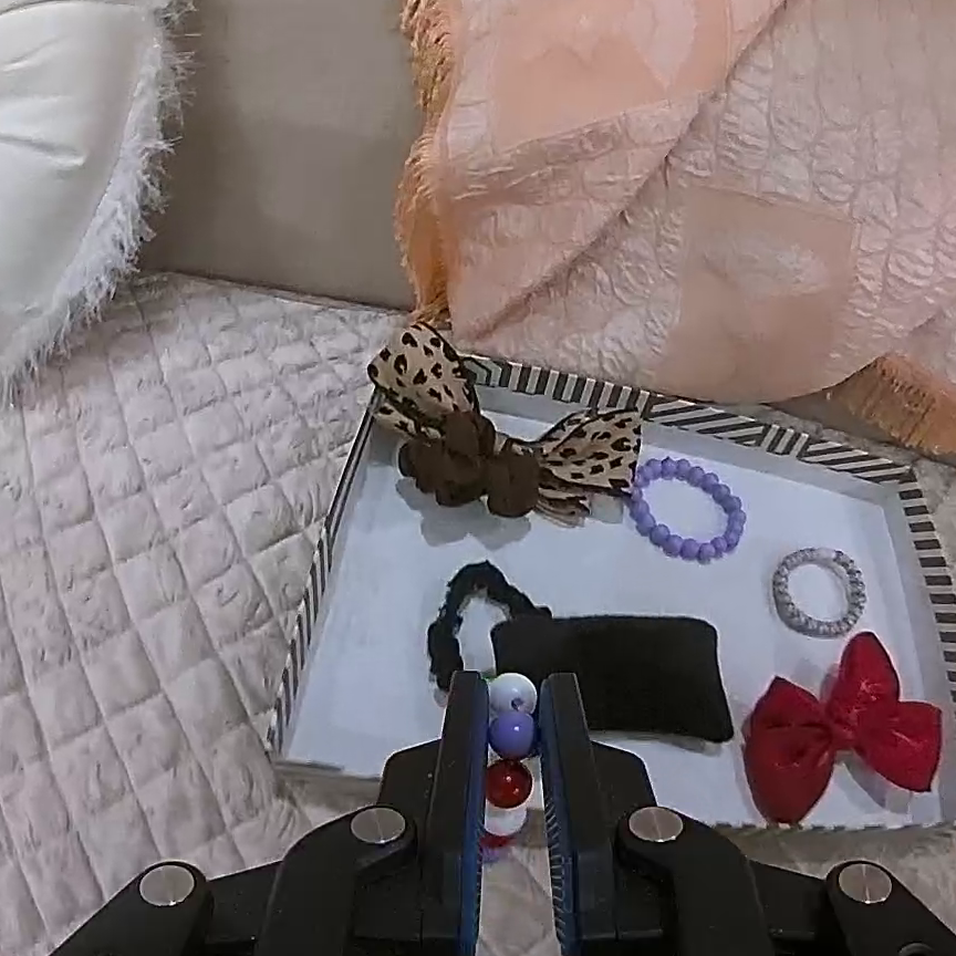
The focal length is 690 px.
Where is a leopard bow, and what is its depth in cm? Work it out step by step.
Pixel: (496, 448)
Endpoints: (379, 392), (628, 494)
Apparent size = √((628 − 379)² + (494 − 392)²) = 269 px
Actual size ≈ 13.5 cm
Depth = focal length × actual size / apparent size = 690 × 13.5 / 269 = 34.6 cm
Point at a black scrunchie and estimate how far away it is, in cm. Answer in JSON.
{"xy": [449, 617], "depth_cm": 29.2}
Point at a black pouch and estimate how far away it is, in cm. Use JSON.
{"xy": [617, 686], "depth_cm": 26.2}
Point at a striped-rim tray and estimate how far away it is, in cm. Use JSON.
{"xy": [955, 631], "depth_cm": 31.6}
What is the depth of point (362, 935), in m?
0.062
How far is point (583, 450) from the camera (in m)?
0.346
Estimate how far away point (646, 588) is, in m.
0.332
